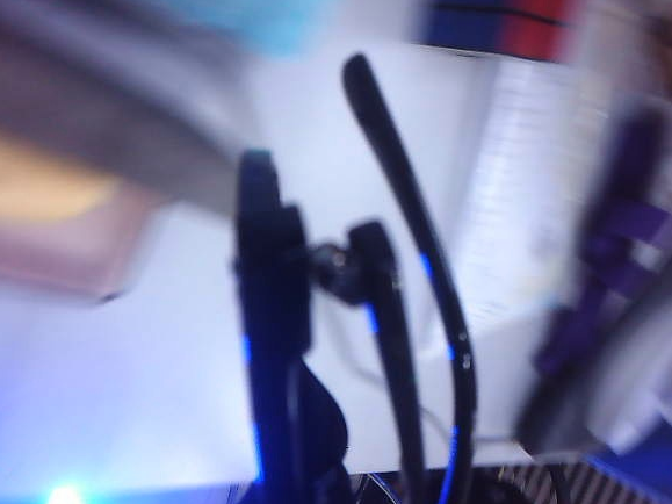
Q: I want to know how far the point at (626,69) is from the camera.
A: Approximately 444 millimetres.
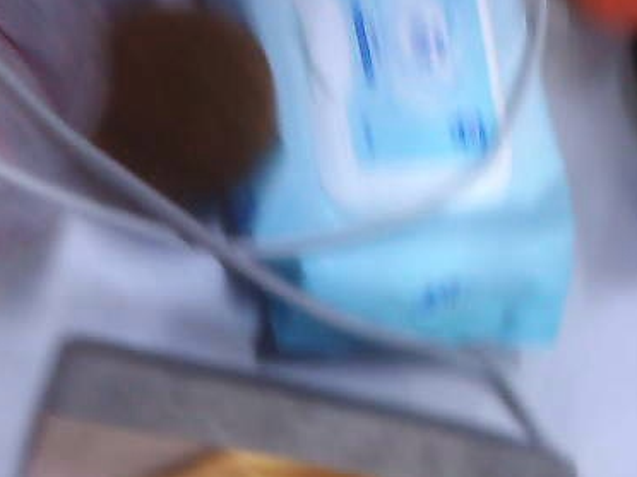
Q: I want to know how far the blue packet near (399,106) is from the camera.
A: Approximately 282 millimetres.
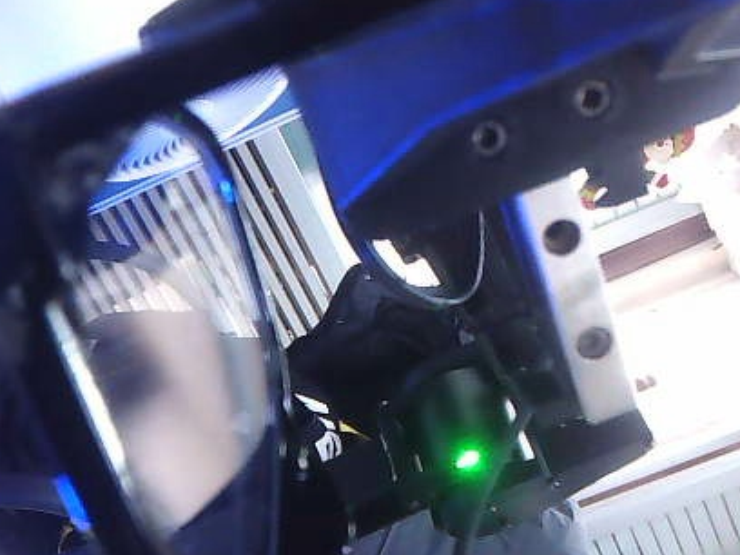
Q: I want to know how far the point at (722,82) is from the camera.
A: Approximately 119 millimetres.
